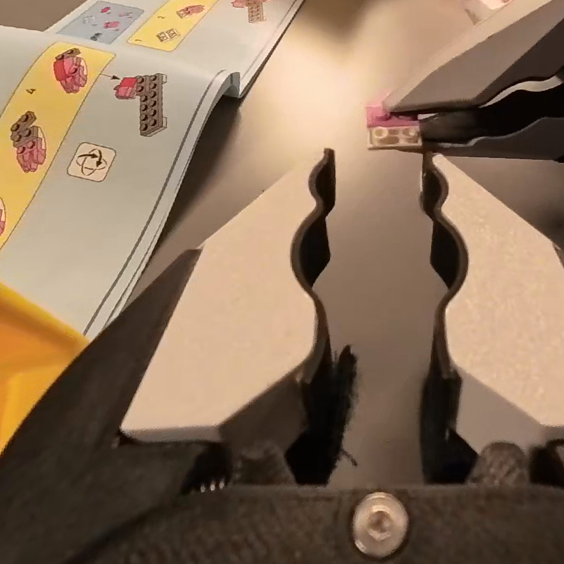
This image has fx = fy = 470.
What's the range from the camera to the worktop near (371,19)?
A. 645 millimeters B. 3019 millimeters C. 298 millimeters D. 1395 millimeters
C.

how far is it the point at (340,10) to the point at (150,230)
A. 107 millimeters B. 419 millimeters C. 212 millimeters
C.

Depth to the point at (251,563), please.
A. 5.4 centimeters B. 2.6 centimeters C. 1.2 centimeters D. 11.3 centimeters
A.

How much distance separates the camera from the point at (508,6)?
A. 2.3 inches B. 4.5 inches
B.

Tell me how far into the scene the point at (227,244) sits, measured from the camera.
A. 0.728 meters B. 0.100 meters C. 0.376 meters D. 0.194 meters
B.

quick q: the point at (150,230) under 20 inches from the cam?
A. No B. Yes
B.

